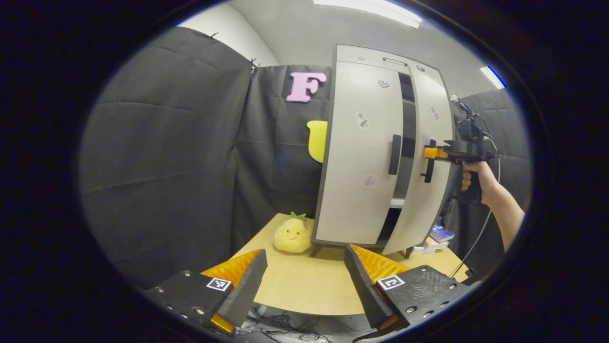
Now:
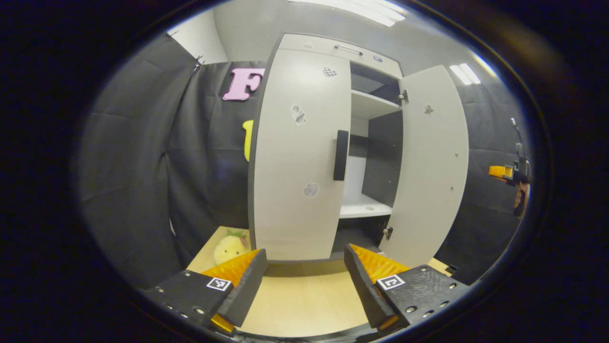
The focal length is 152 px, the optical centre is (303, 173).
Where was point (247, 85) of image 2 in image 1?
[307, 89]
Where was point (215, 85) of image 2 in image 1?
[277, 87]
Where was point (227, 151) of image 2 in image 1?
[292, 146]
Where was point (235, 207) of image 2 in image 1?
[295, 196]
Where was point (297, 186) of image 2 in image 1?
[359, 177]
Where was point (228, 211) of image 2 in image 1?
[288, 199]
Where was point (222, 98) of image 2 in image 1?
[286, 100]
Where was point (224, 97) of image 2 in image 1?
[287, 98]
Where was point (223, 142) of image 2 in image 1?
[290, 139]
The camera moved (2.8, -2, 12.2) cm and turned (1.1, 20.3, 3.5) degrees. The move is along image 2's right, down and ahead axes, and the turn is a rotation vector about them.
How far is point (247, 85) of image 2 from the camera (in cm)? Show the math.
Match in image 1: (307, 89)
Lens distortion: too large to triangulate
Estimated depth ≈ 86.5 cm
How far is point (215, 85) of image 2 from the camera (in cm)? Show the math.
Match in image 1: (277, 87)
Lens distortion: too large to triangulate
Estimated depth ≈ 78.7 cm
